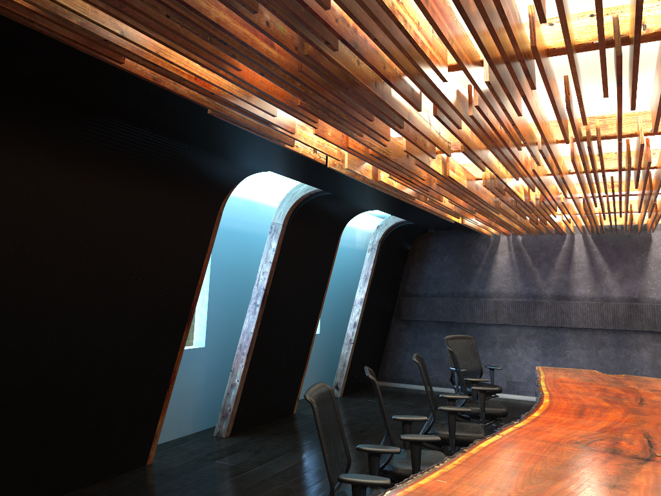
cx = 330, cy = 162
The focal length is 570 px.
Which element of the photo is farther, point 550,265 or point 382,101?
point 550,265

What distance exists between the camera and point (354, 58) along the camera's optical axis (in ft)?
9.72

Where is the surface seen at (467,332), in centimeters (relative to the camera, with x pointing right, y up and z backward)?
(262, -324, -1080)

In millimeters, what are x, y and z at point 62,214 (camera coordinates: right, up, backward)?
(-2125, -404, -4486)

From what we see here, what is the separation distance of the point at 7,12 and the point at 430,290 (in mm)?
10049

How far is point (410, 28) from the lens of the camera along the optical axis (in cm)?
247

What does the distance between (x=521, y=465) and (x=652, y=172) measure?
19.3 ft

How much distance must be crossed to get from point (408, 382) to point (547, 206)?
5677 mm

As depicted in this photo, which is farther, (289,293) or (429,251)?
(429,251)

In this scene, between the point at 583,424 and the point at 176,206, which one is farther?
the point at 176,206

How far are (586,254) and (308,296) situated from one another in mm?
5273

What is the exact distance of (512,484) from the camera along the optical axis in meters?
3.10

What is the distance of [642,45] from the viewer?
13.1 feet

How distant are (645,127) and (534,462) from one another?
262cm

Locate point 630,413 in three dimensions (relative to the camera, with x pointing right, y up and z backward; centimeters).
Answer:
(268, -224, -507)

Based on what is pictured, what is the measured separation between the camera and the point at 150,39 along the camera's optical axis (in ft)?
8.86

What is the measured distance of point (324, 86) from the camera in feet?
10.1

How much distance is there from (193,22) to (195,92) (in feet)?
2.95

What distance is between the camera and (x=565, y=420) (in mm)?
4737

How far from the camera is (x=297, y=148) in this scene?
4.60 metres

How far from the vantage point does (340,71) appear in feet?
9.70

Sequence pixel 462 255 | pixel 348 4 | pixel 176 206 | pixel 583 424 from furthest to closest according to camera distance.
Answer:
1. pixel 462 255
2. pixel 176 206
3. pixel 583 424
4. pixel 348 4

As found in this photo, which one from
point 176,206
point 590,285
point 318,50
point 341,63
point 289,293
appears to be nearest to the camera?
point 318,50
